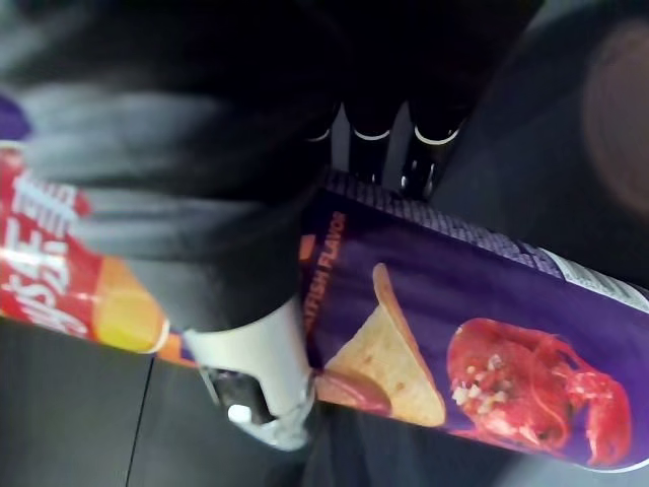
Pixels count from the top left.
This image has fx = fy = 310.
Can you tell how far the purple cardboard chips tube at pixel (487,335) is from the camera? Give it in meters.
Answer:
About 0.090 m from the camera.
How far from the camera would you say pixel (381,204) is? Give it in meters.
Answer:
It's about 0.090 m away.
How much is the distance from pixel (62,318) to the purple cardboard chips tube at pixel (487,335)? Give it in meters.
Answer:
Around 0.118 m.
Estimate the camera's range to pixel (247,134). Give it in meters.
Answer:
Maybe 0.048 m.
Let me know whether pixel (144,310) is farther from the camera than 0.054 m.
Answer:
yes
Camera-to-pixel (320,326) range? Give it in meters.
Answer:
The depth is 0.086 m.
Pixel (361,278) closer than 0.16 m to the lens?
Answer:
yes
